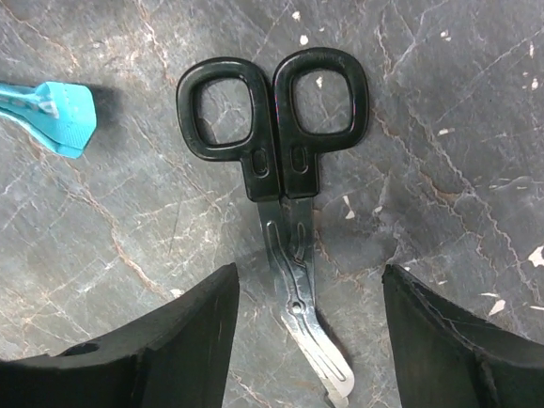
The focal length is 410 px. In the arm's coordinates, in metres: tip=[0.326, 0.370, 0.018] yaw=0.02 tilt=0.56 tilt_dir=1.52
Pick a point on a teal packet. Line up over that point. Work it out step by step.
Teal packet: pixel (52, 108)
Going straight down, the gripper lands at: (309, 265)
Gap right in the picture ≈ -0.081 m
Gap up in the picture ≈ 0.059 m
Picture right, in the arm's axes = (cos(yaw), sin(yaw)) = (cos(0.02), sin(0.02)) = (1.000, 0.020)
Picture up, in the arm's axes = (-sin(yaw), cos(yaw)) = (-0.020, 1.000)
Move = gap right * picture right + gap up * picture up = -0.081 * (1.000, 0.020) + 0.059 * (-0.020, 1.000) = (-0.082, 0.057) m
New position = tip + move = (0.326, 0.370) + (-0.082, 0.057) = (0.244, 0.427) m
Distance to move = sqrt((-0.082)^2 + 0.057^2) = 0.100 m
Lined up already (within 0.02 m)? 0.100 >= 0.02, so no
